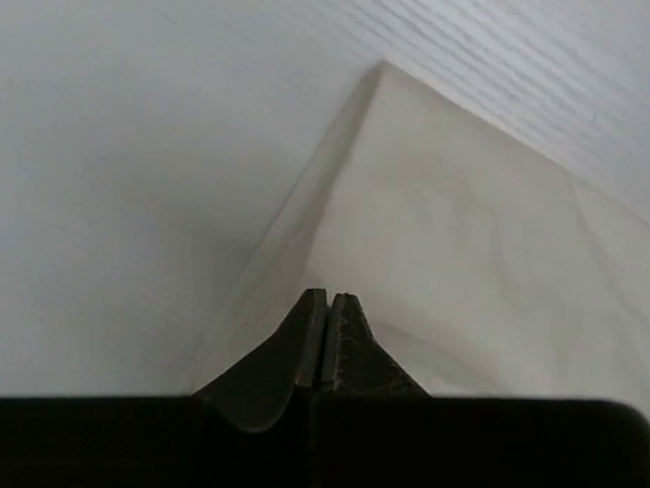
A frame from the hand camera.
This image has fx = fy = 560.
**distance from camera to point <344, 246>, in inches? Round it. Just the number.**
8

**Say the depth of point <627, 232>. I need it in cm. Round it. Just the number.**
20

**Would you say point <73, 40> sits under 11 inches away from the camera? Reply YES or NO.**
YES.

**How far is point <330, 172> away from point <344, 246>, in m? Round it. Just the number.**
0.03

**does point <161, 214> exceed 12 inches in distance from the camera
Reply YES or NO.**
NO.

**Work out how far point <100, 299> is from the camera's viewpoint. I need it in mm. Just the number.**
213

